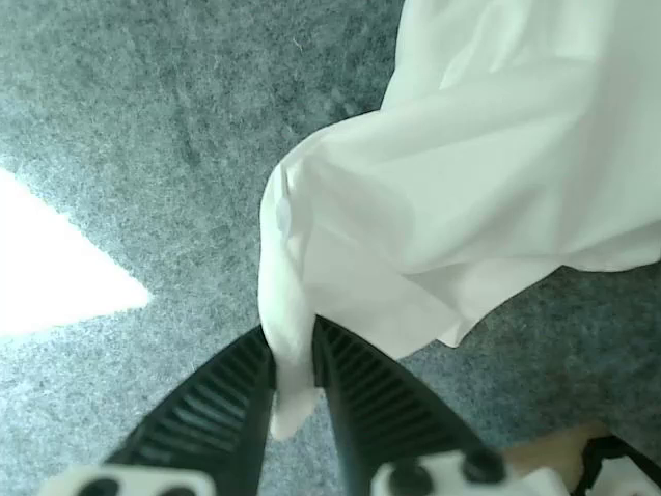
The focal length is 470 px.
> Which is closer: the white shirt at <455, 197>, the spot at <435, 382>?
the white shirt at <455, 197>
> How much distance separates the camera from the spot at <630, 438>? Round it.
around 0.18m
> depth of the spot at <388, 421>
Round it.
around 0.09m
